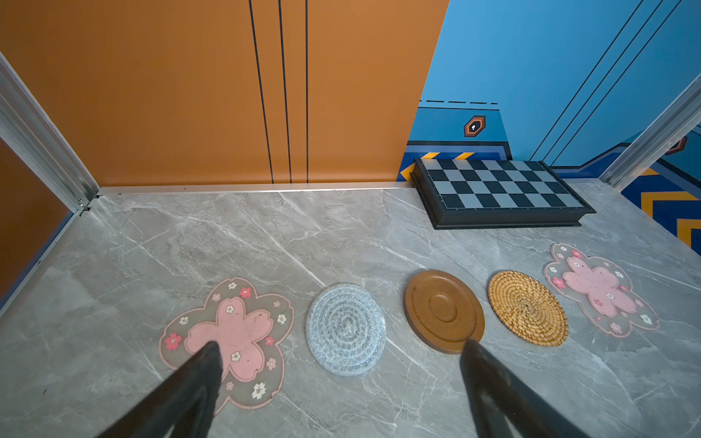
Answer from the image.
Q: Give your best guess for how wide the blue mat is.
A: 10.4 cm.
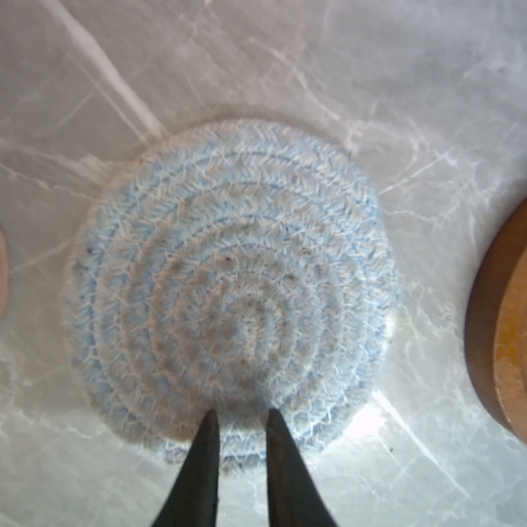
Q: Give your best guess for how wide the pale blue-grey crocheted round coaster is.
A: 10.7 cm.
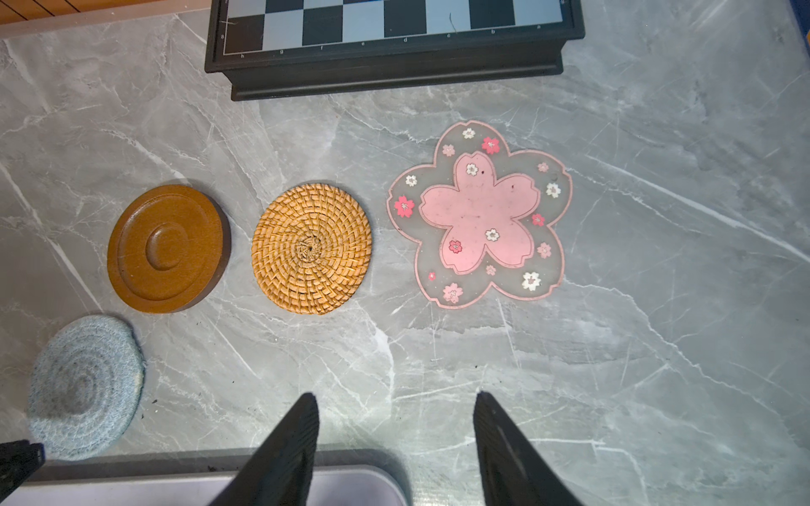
Q: Give your best guess for how wide the pink flower coaster is.
A: 14.9 cm.
